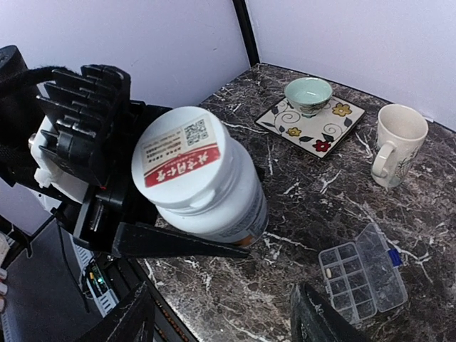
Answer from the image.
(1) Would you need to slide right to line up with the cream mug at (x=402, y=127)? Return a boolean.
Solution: True
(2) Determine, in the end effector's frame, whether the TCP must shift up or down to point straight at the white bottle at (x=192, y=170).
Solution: up
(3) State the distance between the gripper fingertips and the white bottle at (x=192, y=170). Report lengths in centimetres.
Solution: 5
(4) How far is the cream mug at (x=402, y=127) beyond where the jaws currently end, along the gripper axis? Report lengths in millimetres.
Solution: 292
